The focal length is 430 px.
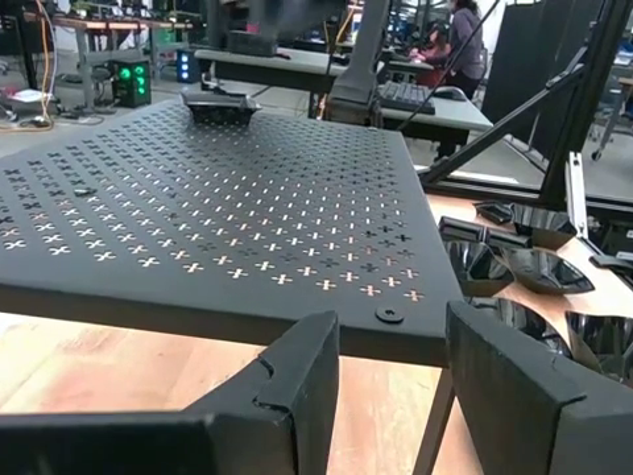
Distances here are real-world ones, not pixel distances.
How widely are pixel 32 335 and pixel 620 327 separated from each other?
1.658 ft

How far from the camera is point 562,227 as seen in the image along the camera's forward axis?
0.651 metres

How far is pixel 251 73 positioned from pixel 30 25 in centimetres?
381.4

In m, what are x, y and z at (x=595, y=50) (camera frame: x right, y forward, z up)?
(0.444, 0.646, 0.298)

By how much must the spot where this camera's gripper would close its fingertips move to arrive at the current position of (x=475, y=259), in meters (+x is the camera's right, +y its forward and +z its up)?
(0.151, 0.335, -0.003)

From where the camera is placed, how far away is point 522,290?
48.4 cm

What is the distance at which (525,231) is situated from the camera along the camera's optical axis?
644 millimetres

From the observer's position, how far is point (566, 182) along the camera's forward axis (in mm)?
700

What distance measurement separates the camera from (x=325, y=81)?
1.172 m

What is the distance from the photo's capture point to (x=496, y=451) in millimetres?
75

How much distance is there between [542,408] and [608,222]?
0.867 metres

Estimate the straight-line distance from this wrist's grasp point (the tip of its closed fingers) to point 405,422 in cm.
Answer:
23.4

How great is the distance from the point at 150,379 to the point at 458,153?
677 mm

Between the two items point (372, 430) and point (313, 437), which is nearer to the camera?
point (313, 437)

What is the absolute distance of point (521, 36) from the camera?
3494mm

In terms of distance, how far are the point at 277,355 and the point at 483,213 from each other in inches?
28.42

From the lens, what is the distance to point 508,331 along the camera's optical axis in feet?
0.267

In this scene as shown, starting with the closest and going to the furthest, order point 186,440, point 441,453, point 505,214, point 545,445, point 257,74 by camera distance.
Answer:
1. point 186,440
2. point 545,445
3. point 441,453
4. point 505,214
5. point 257,74

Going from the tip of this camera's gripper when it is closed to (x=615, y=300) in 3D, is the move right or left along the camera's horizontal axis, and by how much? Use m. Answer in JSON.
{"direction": "right", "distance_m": 0.344}

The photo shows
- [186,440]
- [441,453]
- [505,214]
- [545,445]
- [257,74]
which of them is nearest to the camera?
[186,440]

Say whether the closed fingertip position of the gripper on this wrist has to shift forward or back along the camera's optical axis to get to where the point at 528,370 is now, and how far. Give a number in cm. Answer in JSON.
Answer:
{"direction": "back", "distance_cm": 4.3}

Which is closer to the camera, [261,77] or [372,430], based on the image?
[372,430]

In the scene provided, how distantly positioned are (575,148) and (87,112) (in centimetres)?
480.9

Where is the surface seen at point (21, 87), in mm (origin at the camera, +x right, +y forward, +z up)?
(-2618, 3993, 1334)

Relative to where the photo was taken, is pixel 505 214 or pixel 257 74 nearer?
pixel 505 214

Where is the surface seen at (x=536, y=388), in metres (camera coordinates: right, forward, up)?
(0.033, 0.060, -0.022)

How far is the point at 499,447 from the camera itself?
0.242 ft
